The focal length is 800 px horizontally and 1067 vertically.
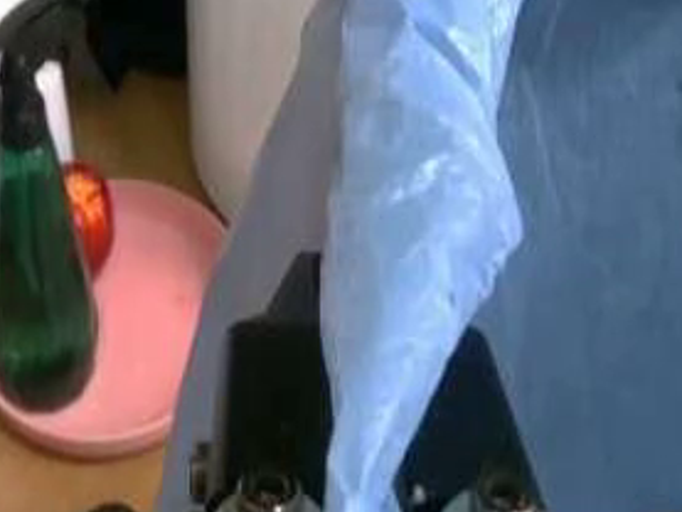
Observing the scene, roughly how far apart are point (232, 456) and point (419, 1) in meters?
0.050

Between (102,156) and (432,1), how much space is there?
2.150ft

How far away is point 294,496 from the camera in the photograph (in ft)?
0.300

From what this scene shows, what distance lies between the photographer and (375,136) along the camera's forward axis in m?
0.101

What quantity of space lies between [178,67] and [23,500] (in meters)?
0.386

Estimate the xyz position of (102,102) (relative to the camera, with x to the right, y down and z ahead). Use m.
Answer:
(-0.233, -0.112, 0.760)

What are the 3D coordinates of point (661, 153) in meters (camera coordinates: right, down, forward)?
(0.078, -0.019, 0.203)

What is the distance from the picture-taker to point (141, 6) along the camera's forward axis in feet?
2.627

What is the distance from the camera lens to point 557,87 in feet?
0.615

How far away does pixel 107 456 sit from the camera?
0.538 metres

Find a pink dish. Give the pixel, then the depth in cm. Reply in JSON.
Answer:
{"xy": [141, 353], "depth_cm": 58.4}

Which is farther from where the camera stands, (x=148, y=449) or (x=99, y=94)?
(x=99, y=94)

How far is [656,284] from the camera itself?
0.220 metres

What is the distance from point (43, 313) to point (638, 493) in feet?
1.309

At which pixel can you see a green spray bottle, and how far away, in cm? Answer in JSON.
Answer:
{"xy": [40, 235], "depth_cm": 49.7}

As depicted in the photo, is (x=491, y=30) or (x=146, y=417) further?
(x=146, y=417)

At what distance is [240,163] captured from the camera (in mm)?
640

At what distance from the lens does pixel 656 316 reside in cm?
22.4

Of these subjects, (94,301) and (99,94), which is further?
(99,94)
